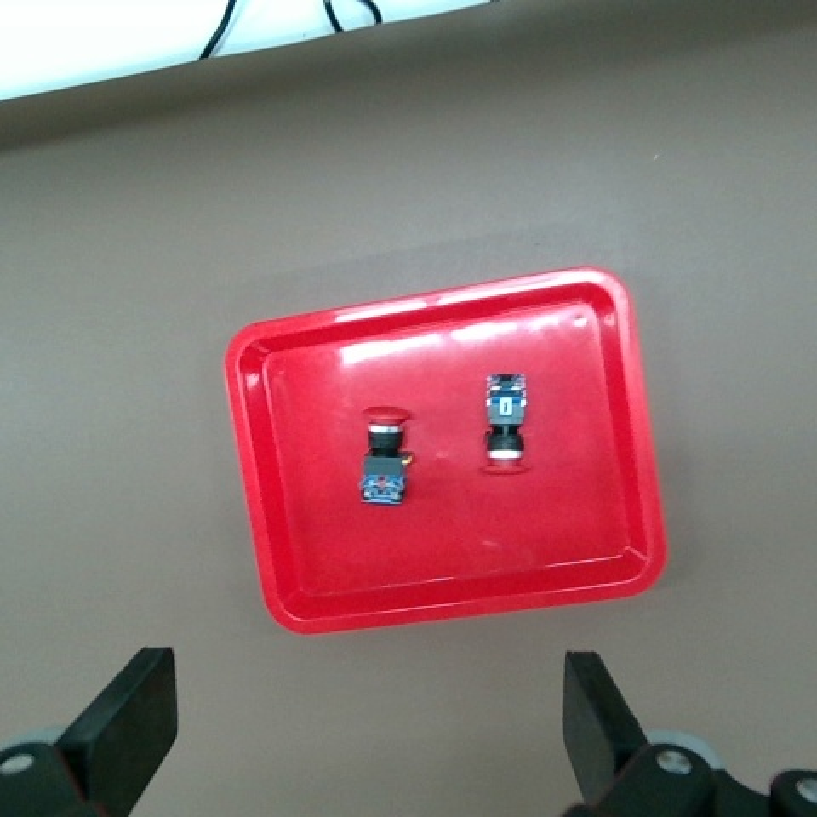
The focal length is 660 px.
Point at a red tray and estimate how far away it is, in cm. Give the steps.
Location: (565, 531)
Opposite edges: (245, 484), (649, 425)
Size in the image = √((649 - 245)² + (484 - 425)²) = 408 px
True size ≈ 33.1 cm
Distance = focal length · true size / size in the image = 660 · 33.1 / 408 = 53.5 cm
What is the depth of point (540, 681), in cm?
56.4
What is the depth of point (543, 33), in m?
0.53
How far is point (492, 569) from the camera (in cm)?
56.2
